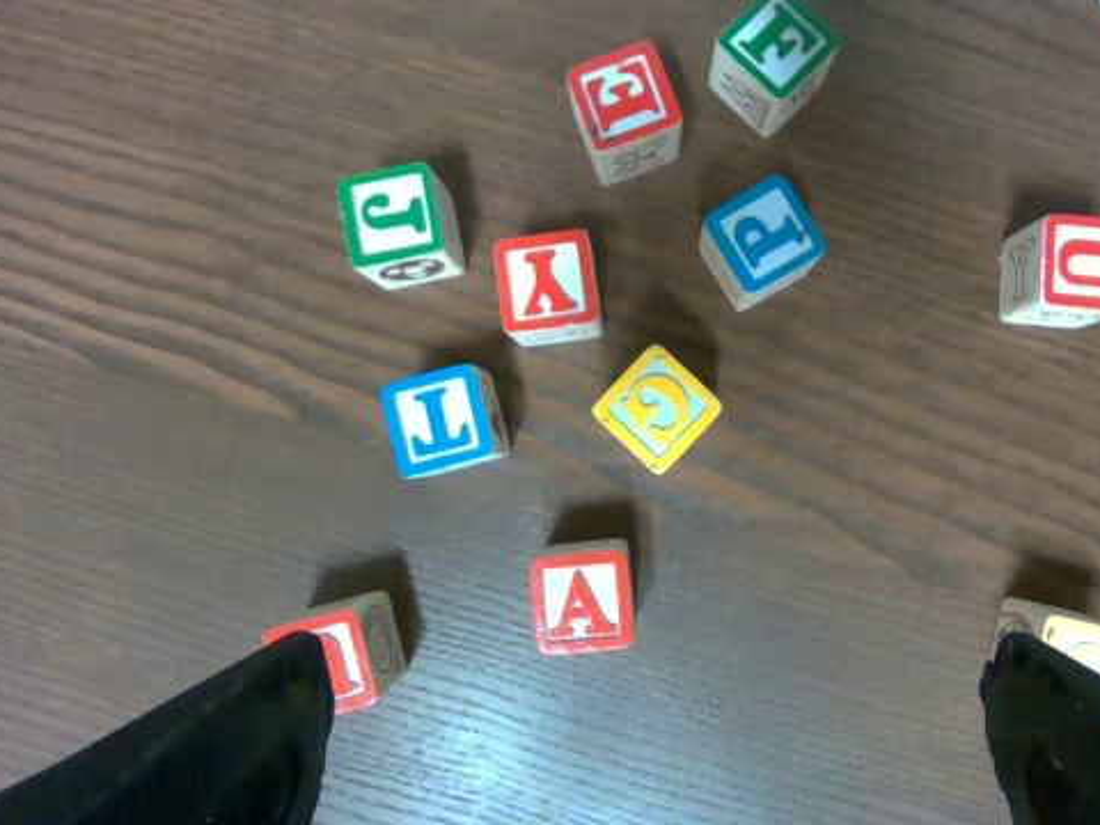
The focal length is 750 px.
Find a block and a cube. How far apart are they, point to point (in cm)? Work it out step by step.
Block: pixel (658, 409), depth: about 23.2 cm
Cube: pixel (775, 49), depth: about 23.9 cm
Offset in the image plane: about 12.2 cm
Depth offset = 23.9 - 23.2 = 0.7 cm
Distance = sqrt(offset in the image plane^2 + depth offset^2) = sqrt(12.2^2 + 0.7^2) = 12.2 cm
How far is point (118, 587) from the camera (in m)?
0.257
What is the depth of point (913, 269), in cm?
26.6
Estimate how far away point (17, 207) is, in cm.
26.4
